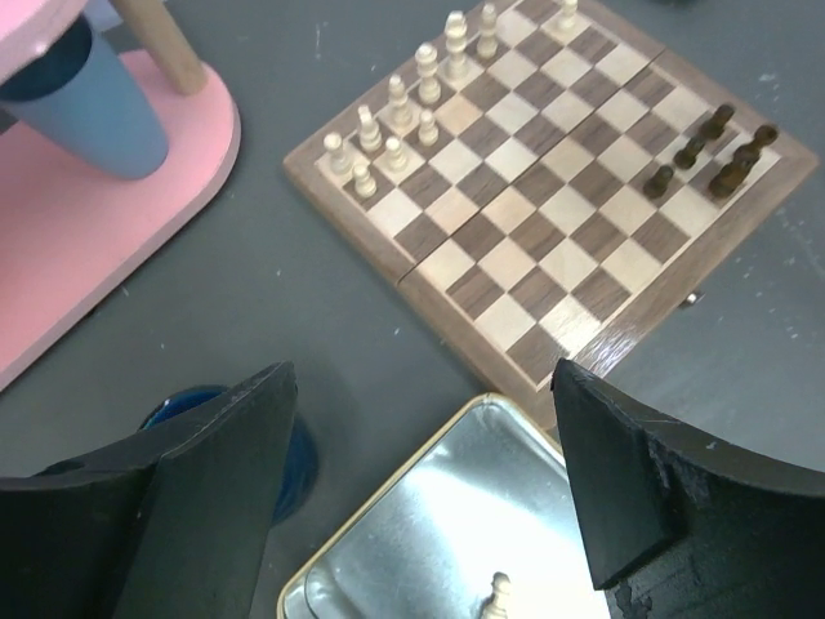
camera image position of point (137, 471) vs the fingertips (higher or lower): lower
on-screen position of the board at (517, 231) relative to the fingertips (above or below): above
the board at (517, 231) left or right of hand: right
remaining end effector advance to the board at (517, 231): 0.20 m
